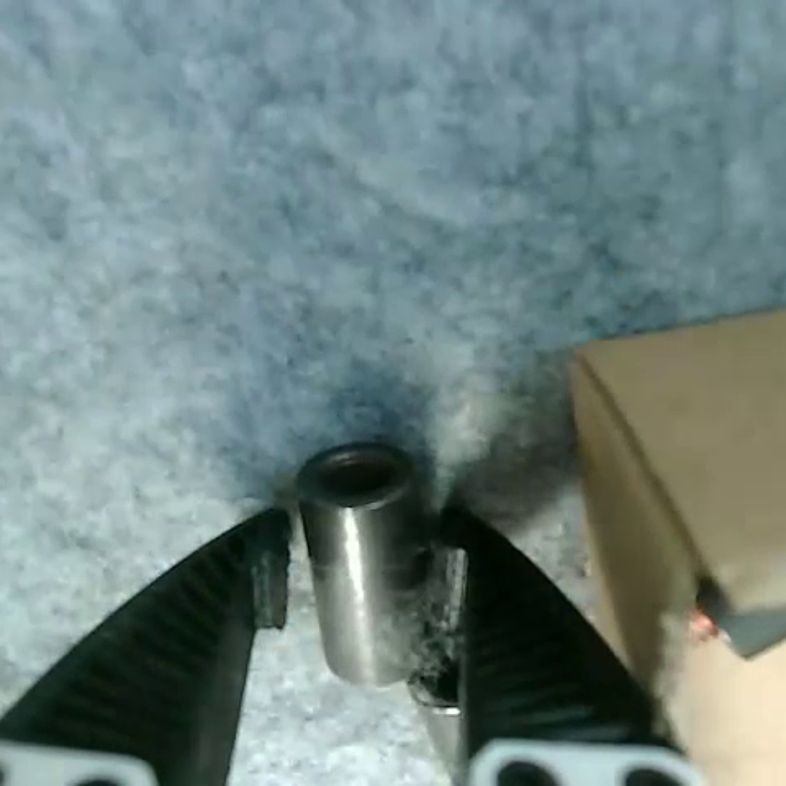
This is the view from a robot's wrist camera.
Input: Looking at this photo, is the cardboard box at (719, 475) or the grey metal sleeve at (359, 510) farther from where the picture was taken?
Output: The grey metal sleeve.
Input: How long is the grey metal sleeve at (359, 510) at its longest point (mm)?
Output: 36 mm.
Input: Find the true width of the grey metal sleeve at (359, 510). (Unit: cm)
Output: 1.7 cm.
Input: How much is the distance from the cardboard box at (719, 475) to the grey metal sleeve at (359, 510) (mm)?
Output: 42 mm.
